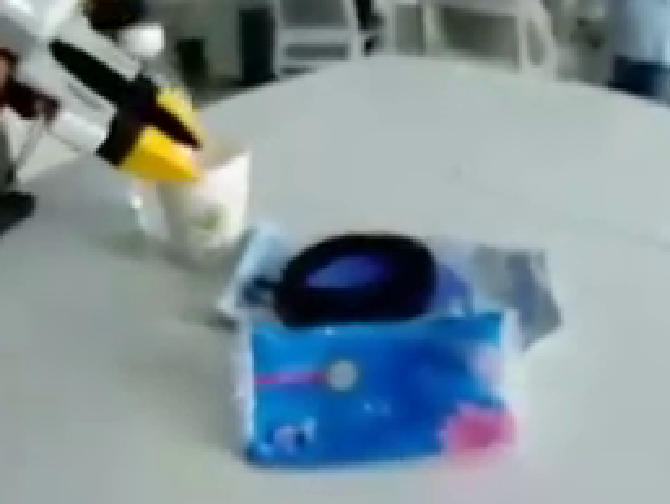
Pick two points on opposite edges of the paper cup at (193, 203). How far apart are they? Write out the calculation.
Actual span ≈ 6.3 cm
Endpoints: (159, 203), (248, 203)
Apparent span = 248 - 159 = 89 px
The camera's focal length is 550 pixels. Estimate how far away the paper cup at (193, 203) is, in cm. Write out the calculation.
Distance = focal length * actual span / apparent span = 550 * 6.3 / 89 = 38.9 cm
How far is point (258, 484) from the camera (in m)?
0.251
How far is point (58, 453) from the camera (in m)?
0.277
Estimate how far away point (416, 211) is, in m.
0.459
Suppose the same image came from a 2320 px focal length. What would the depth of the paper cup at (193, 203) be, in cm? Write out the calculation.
Distance = focal length * actual span / apparent span = 2320 * 6.3 / 89 = 164.2 cm
